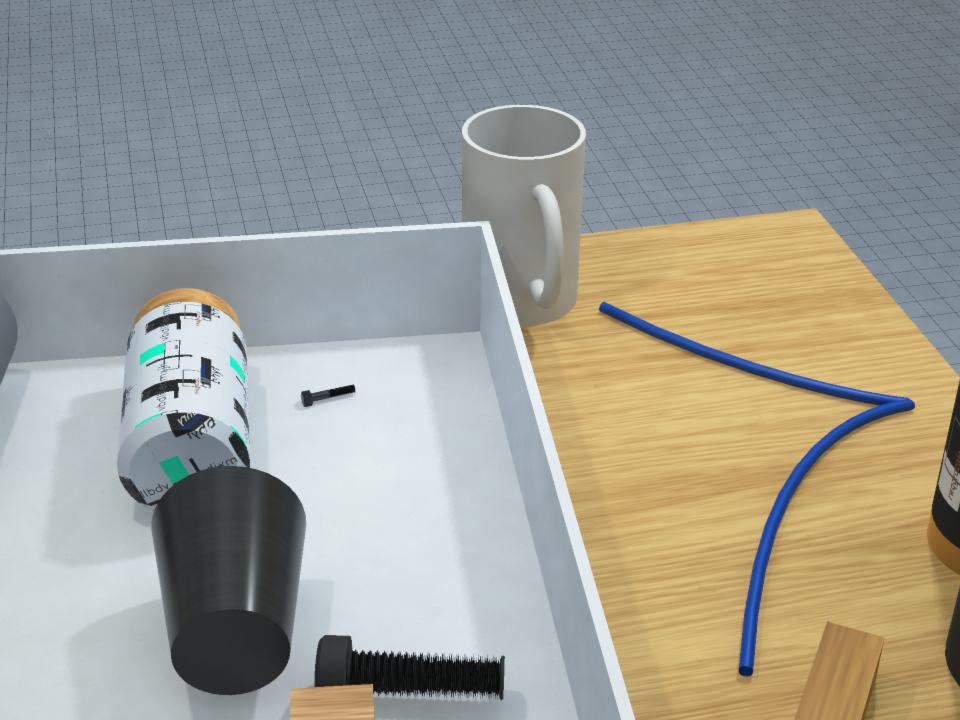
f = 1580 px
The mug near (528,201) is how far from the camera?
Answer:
approx. 90.4 centimeters
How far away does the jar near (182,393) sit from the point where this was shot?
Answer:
approx. 77.4 centimeters
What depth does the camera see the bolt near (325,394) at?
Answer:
approx. 87.7 centimeters
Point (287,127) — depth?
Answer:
approx. 261.3 centimeters
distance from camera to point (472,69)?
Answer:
approx. 281.4 centimeters
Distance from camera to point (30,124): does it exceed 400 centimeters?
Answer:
no
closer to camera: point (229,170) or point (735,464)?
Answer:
point (735,464)
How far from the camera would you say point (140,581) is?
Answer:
approx. 75.7 centimeters
